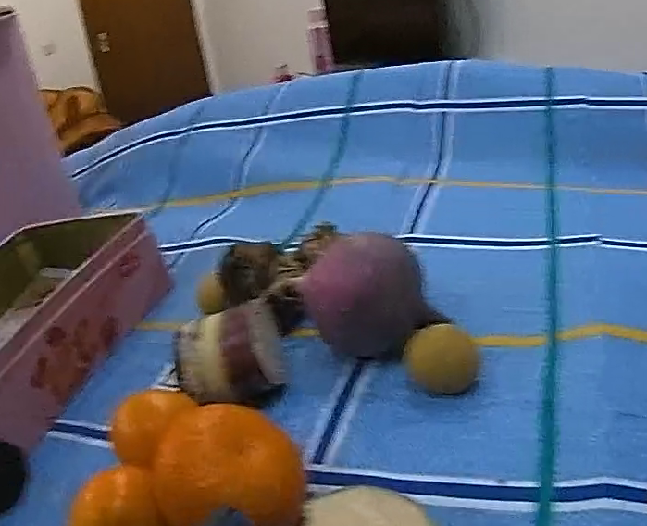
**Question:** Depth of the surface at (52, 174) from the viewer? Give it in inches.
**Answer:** The camera is 19.6 inches from the surface at (52, 174).

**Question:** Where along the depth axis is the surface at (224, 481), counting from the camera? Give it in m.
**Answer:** Looks like 0.151 meters.

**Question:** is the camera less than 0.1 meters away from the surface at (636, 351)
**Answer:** No

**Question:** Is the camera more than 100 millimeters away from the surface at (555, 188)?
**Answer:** Yes

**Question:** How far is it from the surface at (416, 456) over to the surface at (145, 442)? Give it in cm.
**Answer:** Estimated: 9.4 centimeters.

